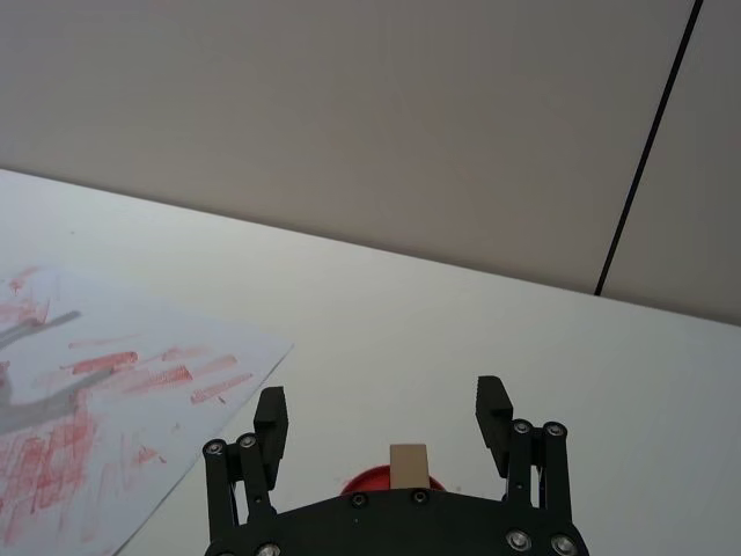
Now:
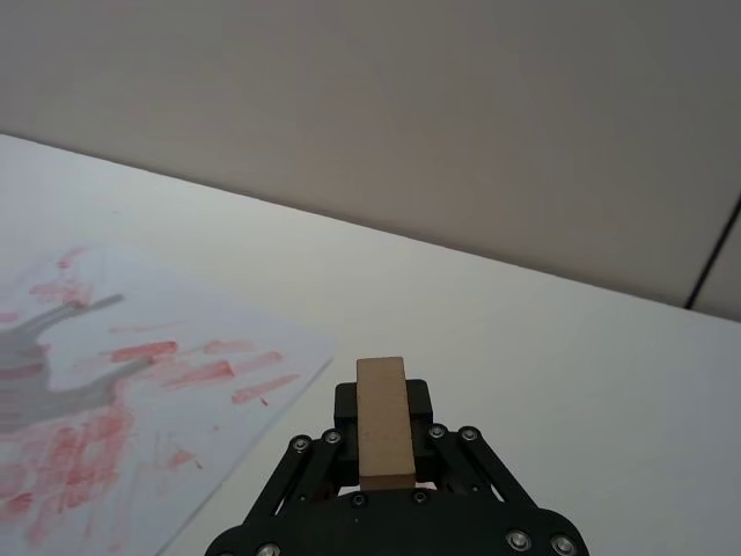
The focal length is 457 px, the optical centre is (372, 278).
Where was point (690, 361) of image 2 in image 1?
[595, 340]
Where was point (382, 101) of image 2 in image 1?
[321, 119]
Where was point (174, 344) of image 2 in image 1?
[133, 354]
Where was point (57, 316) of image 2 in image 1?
[14, 335]
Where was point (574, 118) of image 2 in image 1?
[490, 132]
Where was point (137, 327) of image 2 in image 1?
[96, 340]
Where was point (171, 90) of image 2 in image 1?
[118, 111]
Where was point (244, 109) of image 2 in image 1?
[191, 128]
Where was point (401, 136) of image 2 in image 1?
[340, 150]
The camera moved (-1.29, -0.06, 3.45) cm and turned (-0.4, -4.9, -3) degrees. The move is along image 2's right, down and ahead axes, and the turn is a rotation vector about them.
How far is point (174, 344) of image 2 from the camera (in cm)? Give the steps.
Match in image 1: (133, 354)
Lens distortion: small
Without the rotation = (133, 354) rotated by (0.4, 4.9, 3) degrees = (178, 337)
Shift in y = 337 - 344 = -7 px, too small to triangulate
Depth ≈ 31.2 cm
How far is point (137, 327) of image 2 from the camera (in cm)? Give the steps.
Match in image 1: (96, 340)
Lens distortion: small
Without the rotation = (96, 340) rotated by (0.4, 4.9, 3) degrees = (144, 321)
Shift in x = 144 - 137 = 7 px, too small to triangulate
Depth ≈ 32.6 cm
